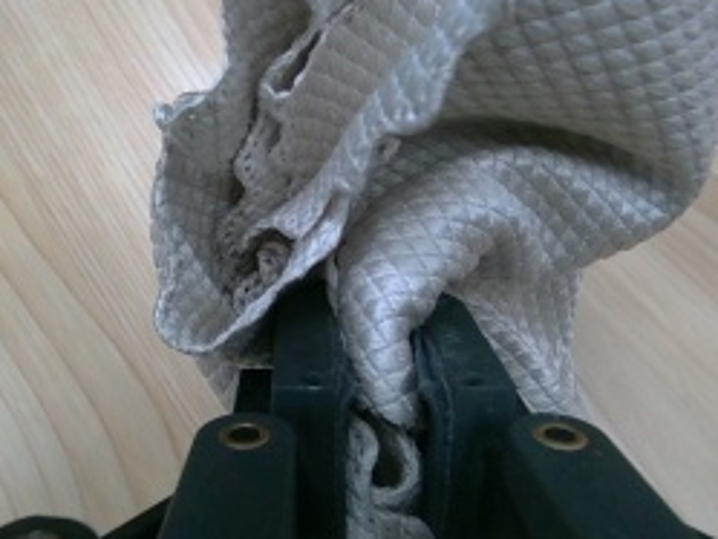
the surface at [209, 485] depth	2.4 in
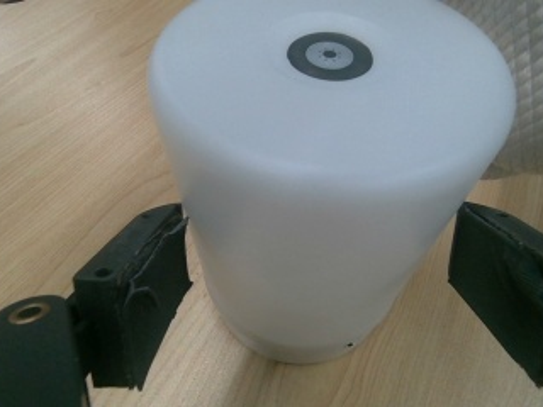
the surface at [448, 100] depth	2.6 in
